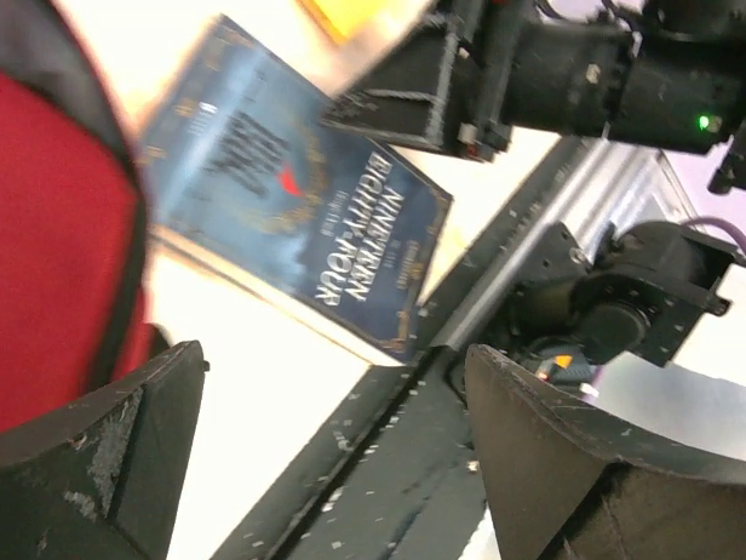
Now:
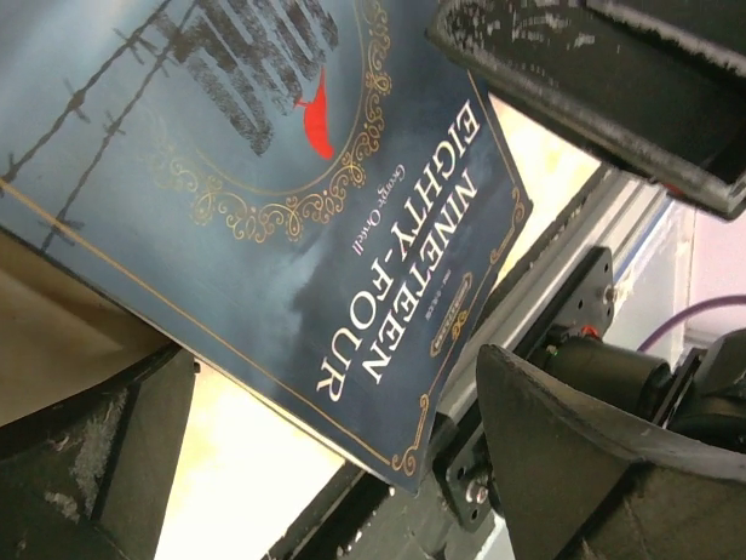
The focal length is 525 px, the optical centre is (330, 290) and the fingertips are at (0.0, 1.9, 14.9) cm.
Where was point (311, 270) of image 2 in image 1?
[301, 244]
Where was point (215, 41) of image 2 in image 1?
[236, 162]
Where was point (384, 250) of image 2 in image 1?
[342, 232]
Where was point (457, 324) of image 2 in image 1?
[414, 270]
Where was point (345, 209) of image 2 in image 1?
[313, 215]
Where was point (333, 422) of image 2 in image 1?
[336, 316]
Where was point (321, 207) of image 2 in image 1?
[299, 216]
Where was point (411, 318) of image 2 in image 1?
[377, 267]
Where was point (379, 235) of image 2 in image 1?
[337, 225]
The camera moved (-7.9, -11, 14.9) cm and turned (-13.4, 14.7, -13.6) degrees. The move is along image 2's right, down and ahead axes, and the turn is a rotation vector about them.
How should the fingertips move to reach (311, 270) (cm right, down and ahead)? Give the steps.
Match in image 1: (301, 244)
Lens distortion: small
Corrected for the turn = (301, 244) rotated by (13.4, -14.7, 13.6) degrees = (185, 87)
Disparity in y = 87 − 270 = -183 px
Pixels from centre = 87 − 290 = -203 px
Depth = (focal length × move down − pixels from centre × move ahead) ÷ disparity = (525 × (-11) − (-203) × 14.9) ÷ (-183) = (-5775 − (-3024.7)) ÷ (-183) = -2750.3 ÷ (-183) = 15.0 cm
Right of the camera = (x − centre x) × depth ÷ focal length = (311 − 330) × 15.0 ÷ 525 = -0.5 cm
Down from the camera = (y − centre y) × depth ÷ focal length = (270 − 290) × 15.0 ÷ 525 = -0.6 cm
From the fingertips = (right, down, depth) − fingertips = (-0.5, -0.6, 15.0) − (0.0, 1.9, 14.9) = (-0.5, -2.5, 0.1) cm
Between the fingers? no
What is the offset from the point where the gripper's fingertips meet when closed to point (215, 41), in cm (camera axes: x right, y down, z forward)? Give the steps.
Match in image 1: (236, 162)
Lens distortion: small
Corrected for the turn = (236, 162) rotated by (13.4, -14.7, 13.6) degrees = (127, -36)
Disparity in x = 127 − 215 = -88 px
Pixels from centre = 127 − 330 = -203 px
Depth = (focal length × move right − pixels from centre × move ahead) ÷ disparity = (525 × (-7.9) − (-203) × 14.9) ÷ (-88) = (-4147.5 − (-3024.7)) ÷ (-88) = -1122.8 ÷ (-88) = 12.8 cm
Right of the camera = (x − centre x) × depth ÷ focal length = (215 − 330) × 12.8 ÷ 525 = -2.8 cm
Down from the camera = (y − centre y) × depth ÷ focal length = (41 − 290) × 12.8 ÷ 525 = -6.1 cm
From the fingertips = (right, down, depth) − fingertips = (-2.8, -6.1, 12.8) − (0.0, 1.9, 14.9) = (-2.8, -8.0, -2.1) cm
Between the fingers? no
